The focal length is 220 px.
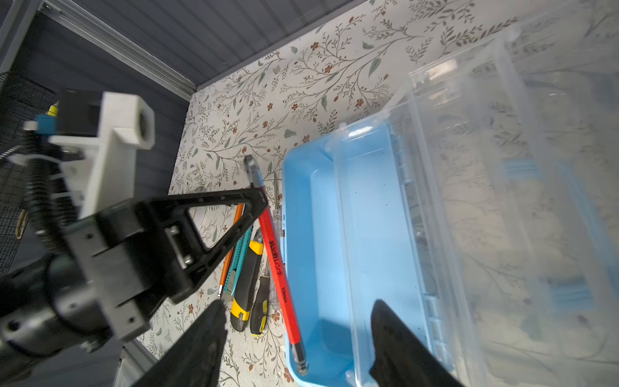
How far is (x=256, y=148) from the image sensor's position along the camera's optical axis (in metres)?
0.48

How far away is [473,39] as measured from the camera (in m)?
0.28

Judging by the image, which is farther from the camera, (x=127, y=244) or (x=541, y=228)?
(x=541, y=228)

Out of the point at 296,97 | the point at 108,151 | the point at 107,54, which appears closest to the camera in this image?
the point at 108,151

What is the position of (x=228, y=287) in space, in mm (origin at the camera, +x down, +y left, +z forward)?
(174, 132, 411)

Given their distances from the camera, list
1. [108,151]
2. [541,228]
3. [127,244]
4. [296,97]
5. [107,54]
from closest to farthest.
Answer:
1. [127,244]
2. [108,151]
3. [541,228]
4. [296,97]
5. [107,54]

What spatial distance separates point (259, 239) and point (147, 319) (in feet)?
0.95

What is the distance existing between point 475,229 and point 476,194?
0.118ft

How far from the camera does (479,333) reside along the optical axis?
21.2 cm

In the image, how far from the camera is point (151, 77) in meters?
0.69

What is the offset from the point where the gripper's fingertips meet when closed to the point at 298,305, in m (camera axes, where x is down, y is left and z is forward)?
(0.086, -0.001, 0.177)

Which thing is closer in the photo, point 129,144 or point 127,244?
point 127,244

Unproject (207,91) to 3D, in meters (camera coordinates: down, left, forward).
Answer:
(-0.286, 0.285, 0.682)

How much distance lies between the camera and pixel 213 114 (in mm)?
624

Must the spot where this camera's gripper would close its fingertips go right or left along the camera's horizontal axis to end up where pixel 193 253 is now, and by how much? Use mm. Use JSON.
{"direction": "left", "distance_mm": 70}

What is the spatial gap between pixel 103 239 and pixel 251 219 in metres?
0.09

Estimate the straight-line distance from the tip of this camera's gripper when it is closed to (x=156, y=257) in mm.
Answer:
96

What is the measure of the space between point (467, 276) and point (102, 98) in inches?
13.75

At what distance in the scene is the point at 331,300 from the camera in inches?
11.79

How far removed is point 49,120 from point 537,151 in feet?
1.35

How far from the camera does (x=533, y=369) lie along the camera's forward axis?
0.620ft

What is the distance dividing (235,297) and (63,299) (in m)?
0.30

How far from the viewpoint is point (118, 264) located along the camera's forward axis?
0.11 metres

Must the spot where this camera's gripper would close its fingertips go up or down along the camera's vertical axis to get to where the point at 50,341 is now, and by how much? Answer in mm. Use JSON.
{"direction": "down", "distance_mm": 30}

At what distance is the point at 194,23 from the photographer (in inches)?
21.24

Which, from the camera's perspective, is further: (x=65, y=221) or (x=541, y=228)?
(x=541, y=228)

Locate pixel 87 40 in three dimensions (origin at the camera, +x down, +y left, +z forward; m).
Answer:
(-0.370, 0.560, 0.575)
